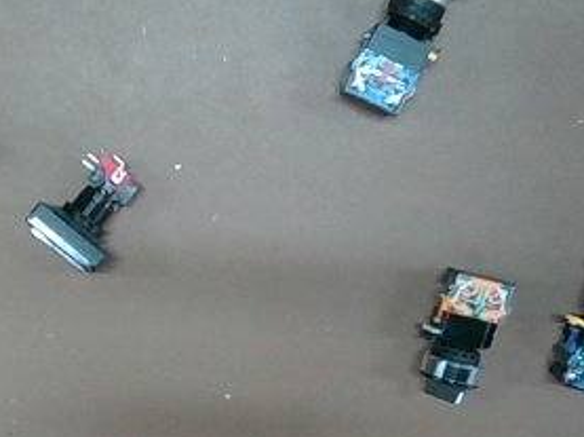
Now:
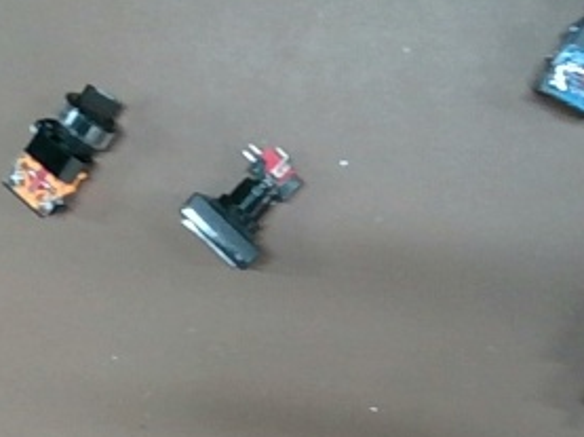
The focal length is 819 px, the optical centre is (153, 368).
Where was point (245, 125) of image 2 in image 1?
[83, 136]
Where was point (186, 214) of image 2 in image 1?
[33, 223]
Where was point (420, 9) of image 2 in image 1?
[233, 22]
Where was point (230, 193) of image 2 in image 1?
[73, 201]
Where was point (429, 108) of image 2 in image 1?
[249, 112]
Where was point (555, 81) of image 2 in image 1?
[356, 82]
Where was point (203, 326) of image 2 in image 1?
[60, 330]
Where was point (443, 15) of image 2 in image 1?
[254, 27]
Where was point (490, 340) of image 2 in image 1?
[325, 322]
